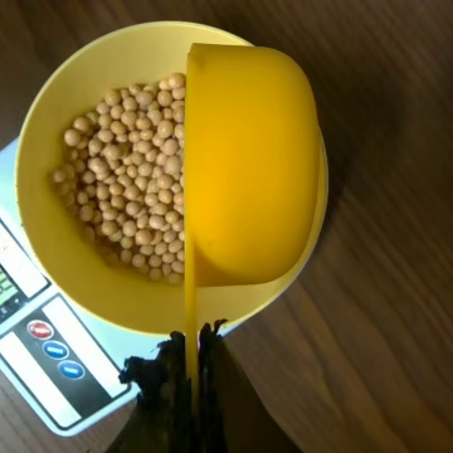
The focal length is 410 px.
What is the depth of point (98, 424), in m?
0.253
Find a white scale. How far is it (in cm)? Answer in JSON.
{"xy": [58, 351], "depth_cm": 22.9}
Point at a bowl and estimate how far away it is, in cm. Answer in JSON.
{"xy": [140, 52], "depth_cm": 16.0}
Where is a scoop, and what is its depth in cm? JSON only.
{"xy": [252, 156], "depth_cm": 8.5}
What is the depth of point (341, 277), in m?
0.240
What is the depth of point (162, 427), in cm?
6.4
